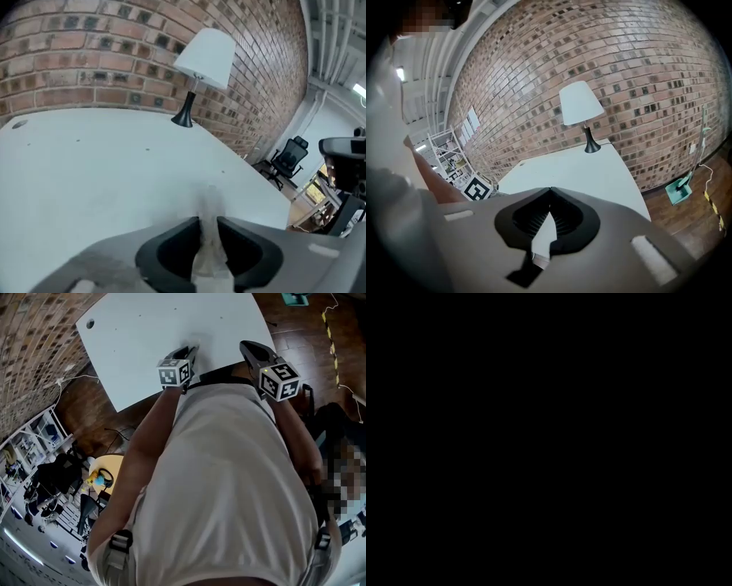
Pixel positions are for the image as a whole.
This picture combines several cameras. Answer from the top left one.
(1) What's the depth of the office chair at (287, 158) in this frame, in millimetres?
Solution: It's 1621 mm away.
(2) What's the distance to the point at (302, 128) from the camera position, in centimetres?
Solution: It's about 175 cm away.
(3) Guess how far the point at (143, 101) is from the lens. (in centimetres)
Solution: Approximately 45 cm.
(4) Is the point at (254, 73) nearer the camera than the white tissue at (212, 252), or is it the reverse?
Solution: The white tissue at (212, 252).
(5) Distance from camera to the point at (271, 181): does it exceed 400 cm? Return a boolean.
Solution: False
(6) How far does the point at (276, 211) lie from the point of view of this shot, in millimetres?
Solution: Roughly 168 mm from the viewpoint.
